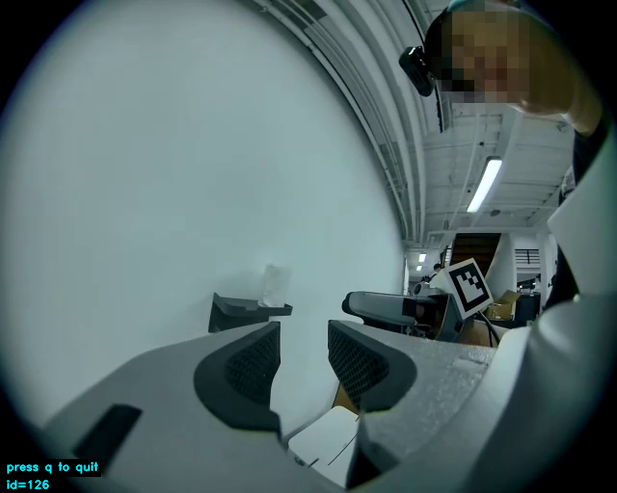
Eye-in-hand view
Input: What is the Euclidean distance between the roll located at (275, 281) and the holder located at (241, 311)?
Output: 10.8 cm.
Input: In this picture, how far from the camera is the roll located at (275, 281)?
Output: 33.6 cm.
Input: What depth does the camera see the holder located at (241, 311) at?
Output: 24.7 cm.
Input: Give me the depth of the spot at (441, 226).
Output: 287.0 cm.
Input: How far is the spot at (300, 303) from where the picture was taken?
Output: 51.0 cm.
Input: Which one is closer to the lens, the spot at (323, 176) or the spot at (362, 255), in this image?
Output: The spot at (323, 176).
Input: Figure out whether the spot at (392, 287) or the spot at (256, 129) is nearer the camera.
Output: The spot at (256, 129).
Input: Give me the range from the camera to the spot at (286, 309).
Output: 33.6 cm.
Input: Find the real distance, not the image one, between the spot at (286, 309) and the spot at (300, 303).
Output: 18.4 cm.
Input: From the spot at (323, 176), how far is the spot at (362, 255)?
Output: 63.7 cm.
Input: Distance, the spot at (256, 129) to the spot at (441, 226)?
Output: 428.0 cm.
